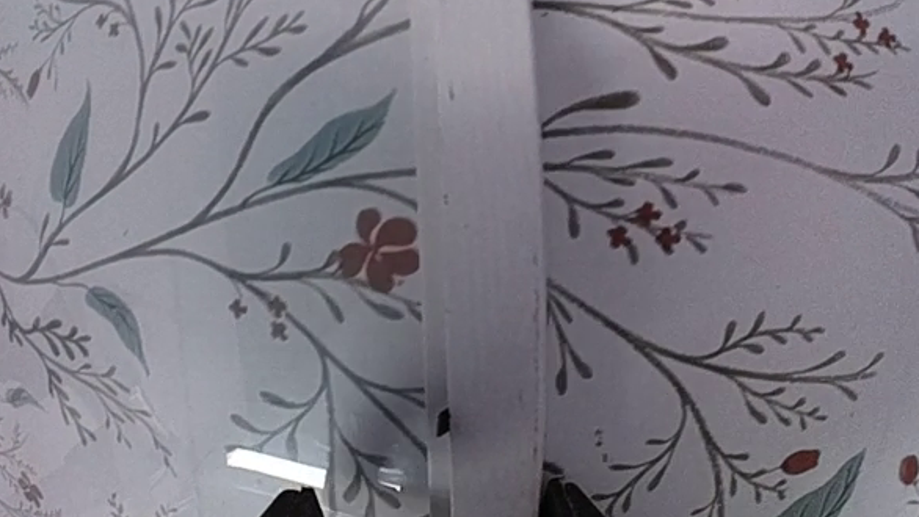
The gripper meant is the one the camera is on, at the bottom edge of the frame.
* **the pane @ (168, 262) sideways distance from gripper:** 5.8 cm to the left
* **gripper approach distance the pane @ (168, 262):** 3.8 cm
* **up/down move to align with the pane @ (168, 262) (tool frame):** 3.5 cm up
